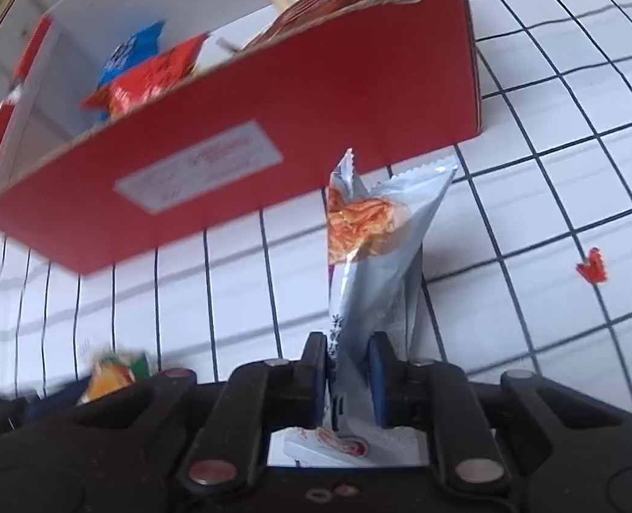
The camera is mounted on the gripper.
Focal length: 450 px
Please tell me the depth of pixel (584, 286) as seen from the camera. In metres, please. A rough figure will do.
0.18 metres, roughly.
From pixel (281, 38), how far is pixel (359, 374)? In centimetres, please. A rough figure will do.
Looks like 12 centimetres.
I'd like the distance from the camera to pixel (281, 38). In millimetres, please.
Roughly 146 millimetres.
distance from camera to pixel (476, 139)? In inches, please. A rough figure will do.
9 inches.
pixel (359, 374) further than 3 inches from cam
Yes.
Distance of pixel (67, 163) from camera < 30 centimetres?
Yes.
